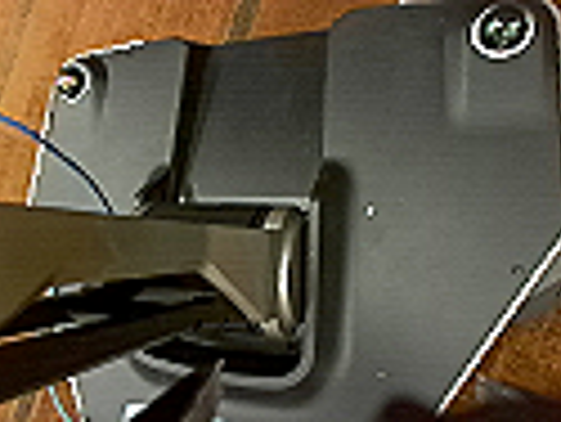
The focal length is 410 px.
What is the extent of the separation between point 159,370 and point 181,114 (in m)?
0.302

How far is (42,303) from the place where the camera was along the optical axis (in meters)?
0.253

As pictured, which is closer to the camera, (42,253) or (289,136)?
(42,253)

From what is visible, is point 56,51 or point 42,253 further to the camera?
point 56,51

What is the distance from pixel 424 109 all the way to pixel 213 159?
0.252 metres

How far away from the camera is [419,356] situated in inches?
14.15

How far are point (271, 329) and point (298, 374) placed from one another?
0.167 ft

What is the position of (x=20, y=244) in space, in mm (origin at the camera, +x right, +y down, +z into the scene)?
(-97, 13, 152)

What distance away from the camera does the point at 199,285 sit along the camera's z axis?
28.8 cm

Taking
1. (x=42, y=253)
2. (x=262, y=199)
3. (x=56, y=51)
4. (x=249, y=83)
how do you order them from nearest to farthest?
(x=42, y=253), (x=262, y=199), (x=249, y=83), (x=56, y=51)

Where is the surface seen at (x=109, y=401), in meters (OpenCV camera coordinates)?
(-0.195, 0.219, 0.466)

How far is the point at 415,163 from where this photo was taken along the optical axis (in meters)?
0.395

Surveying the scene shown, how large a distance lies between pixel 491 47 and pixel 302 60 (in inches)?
8.33

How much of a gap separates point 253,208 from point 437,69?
0.234 m

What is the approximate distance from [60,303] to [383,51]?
37.7 cm

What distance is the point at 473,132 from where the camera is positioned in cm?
38.4

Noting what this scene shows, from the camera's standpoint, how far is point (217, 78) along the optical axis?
0.545 m

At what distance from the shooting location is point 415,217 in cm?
38.5

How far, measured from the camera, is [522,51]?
0.379m

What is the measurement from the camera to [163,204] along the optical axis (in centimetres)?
40.9

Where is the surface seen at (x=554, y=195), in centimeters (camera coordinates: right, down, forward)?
(24.0, -1.4, 35.2)

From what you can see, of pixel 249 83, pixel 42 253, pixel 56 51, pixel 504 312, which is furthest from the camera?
pixel 56 51
